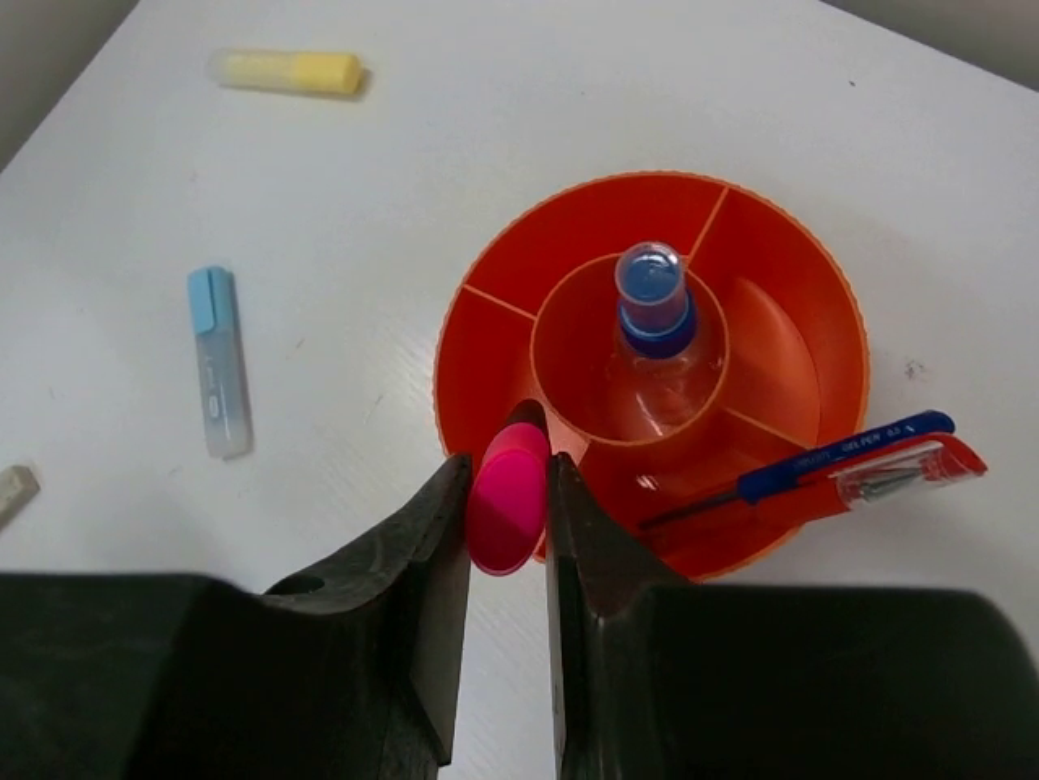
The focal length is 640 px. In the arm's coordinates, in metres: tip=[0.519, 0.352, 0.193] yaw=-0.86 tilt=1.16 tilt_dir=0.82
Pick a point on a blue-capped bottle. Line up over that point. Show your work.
Blue-capped bottle: at (669, 361)
Going straight down, the gripper lands at: (508, 467)
Gap right in the picture ≈ 0.037 m
Gap up in the picture ≈ 0.038 m
Picture right, in the arm's axes = (cos(yaw), sin(yaw)) = (cos(-0.86), sin(-0.86)) = (0.652, -0.758)
Picture up, in the arm's axes = (-sin(yaw), cos(yaw)) = (0.758, 0.652)
Move = gap right × picture right + gap up × picture up = 0.037 × (0.652, -0.758) + 0.038 × (0.758, 0.652) = (0.053, -0.003) m
New position = tip + move = (0.519, 0.352) + (0.053, -0.003) = (0.572, 0.349) m
Distance to move = √(0.053² + (-0.003)²) = 0.053 m
Lined up already (within 0.02 m)? 0.053 ≥ 0.02, so no
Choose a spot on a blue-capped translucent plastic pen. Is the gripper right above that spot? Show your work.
Blue-capped translucent plastic pen: at (211, 285)
Going straight down, the gripper lands at: (508, 467)
Gap right in the picture ≈ -0.228 m
Gap up in the picture ≈ 0.138 m
Picture right, in the arm's axes = (cos(yaw), sin(yaw)) = (cos(-0.86), sin(-0.86)) = (0.652, -0.758)
Picture up, in the arm's axes = (-sin(yaw), cos(yaw)) = (0.758, 0.652)
Move = gap right × picture right + gap up × picture up = -0.228 × (0.652, -0.758) + 0.138 × (0.758, 0.652) = (-0.044, 0.263) m
New position = tip + move = (0.519, 0.352) + (-0.044, 0.263) = (0.475, 0.615) m
Distance to move = √((-0.044)² + 0.263²) = 0.267 m
Lined up (within 0.02 m)? 0.267 ≥ 0.02, so no
